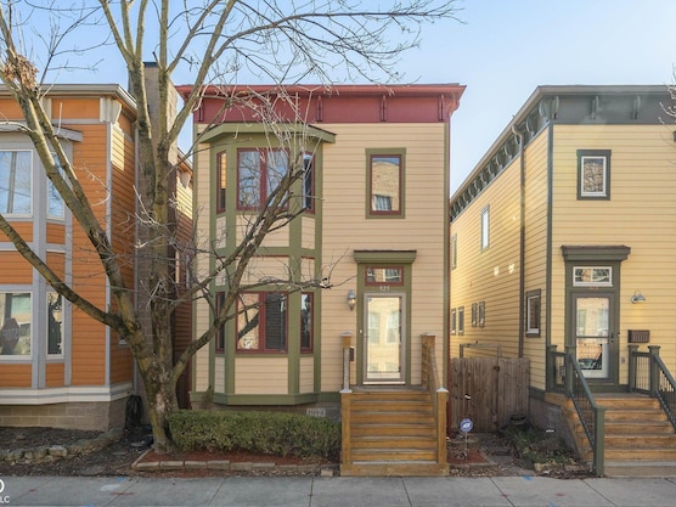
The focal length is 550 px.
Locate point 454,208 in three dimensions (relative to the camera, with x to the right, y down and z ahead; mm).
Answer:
(4874, -1889, 22952)

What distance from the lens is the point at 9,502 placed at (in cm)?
759

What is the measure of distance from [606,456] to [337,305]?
5.66m

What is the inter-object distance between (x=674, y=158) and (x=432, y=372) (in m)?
6.74

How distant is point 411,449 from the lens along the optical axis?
367 inches

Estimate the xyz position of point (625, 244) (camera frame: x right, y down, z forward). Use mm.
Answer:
(5928, -176, 11250)

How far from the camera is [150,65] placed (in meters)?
13.4

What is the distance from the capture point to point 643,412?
10088 mm

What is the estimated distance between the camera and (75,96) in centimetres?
1169

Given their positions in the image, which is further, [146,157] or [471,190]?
[471,190]

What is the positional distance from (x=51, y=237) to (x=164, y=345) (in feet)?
13.1

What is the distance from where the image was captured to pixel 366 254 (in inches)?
456

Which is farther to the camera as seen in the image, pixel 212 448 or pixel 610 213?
pixel 610 213

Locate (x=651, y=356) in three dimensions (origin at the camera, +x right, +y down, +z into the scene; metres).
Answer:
(6.03, 1.99, 10.50)

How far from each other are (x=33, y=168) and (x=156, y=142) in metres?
2.69

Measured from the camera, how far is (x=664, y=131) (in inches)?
442

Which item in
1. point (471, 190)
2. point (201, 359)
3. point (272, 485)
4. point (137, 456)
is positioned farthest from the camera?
point (471, 190)

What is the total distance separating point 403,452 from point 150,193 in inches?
242

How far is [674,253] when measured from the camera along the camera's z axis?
11.2 m

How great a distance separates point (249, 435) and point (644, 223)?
29.2 feet

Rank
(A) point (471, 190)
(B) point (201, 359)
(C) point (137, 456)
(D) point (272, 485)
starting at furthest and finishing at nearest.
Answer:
1. (A) point (471, 190)
2. (B) point (201, 359)
3. (C) point (137, 456)
4. (D) point (272, 485)

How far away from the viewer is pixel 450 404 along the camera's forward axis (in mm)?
11711

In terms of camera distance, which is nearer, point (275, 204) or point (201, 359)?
point (275, 204)
